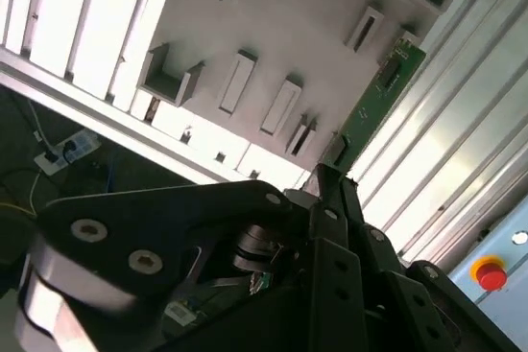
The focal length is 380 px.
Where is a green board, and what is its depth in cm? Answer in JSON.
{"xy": [406, 57], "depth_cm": 15.6}
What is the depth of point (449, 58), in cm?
34.5
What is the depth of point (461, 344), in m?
0.103
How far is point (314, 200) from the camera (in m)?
0.135
